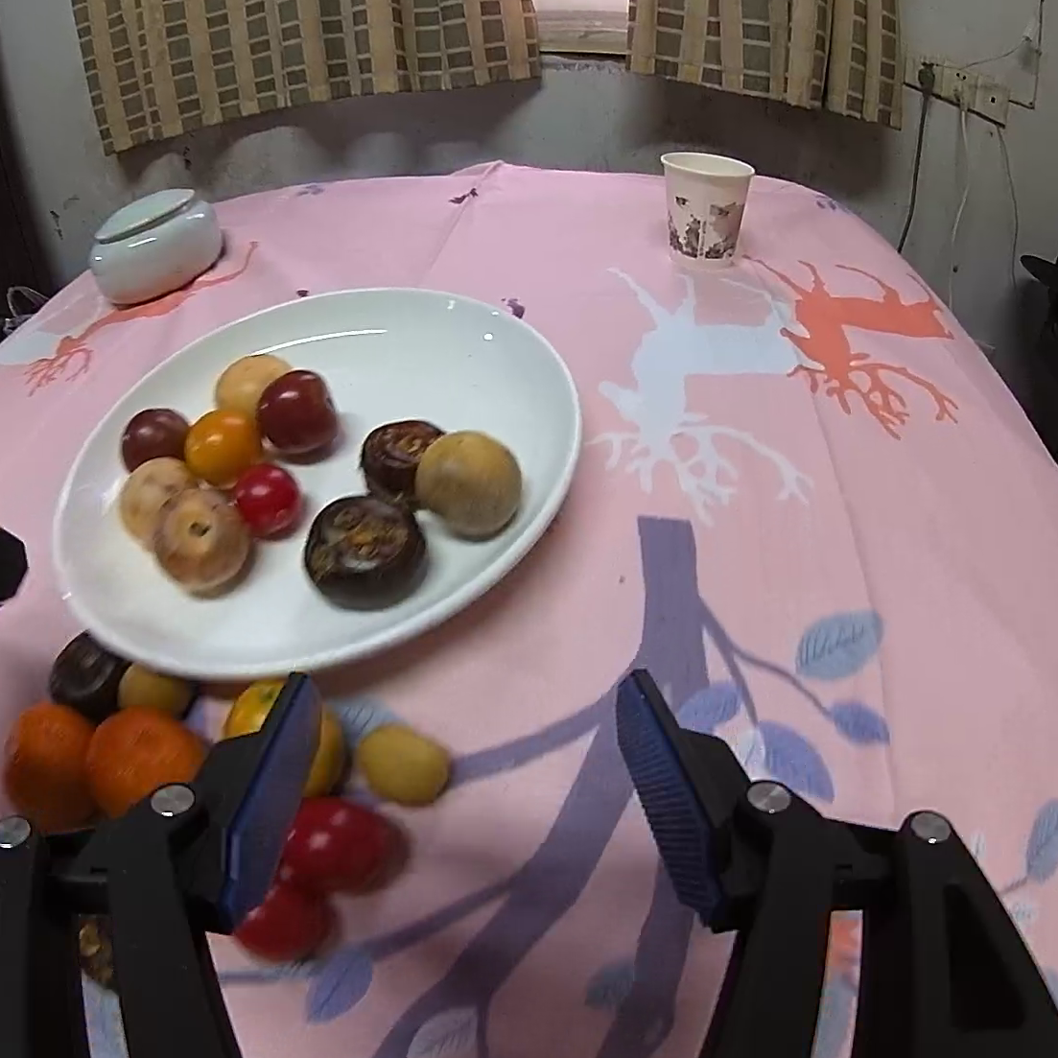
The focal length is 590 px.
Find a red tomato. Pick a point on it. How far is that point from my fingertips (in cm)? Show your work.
Where the fingertips would meet: at (476, 696), depth ≈ 12.9 cm
Red tomato: at (269, 498), depth ≈ 23.5 cm
Ahead = object depth − fingertip depth = 23.5 − 12.9 = 10.6 cm
Right of the fingertips ≈ -8.5 cm
Down from the fingertips ≈ -5.1 cm
Total distance = √(ahead² + right² + down²) = √(10.6² + (-8.5)² + (-5.1)²) = 14.5 cm
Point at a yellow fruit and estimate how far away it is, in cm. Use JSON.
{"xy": [408, 770], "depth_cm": 16.5}
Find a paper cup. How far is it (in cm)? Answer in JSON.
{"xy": [706, 186], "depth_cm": 34.5}
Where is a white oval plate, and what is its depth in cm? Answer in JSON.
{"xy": [444, 359], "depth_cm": 31.6}
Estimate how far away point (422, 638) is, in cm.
21.6
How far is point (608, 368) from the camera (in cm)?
31.9
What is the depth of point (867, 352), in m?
0.295
